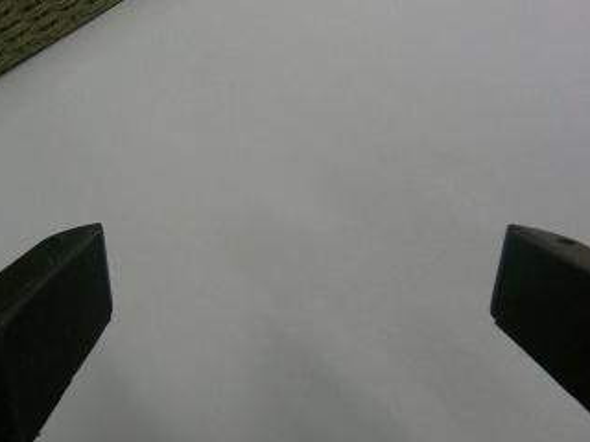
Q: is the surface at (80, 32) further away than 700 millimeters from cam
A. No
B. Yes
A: A.
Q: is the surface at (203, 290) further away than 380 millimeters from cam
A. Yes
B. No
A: B.
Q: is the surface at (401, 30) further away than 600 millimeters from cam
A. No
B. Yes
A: A.
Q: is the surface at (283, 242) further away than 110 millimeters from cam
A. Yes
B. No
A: A.
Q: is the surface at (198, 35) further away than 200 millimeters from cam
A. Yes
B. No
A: A.
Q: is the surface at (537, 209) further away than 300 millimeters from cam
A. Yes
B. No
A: B.
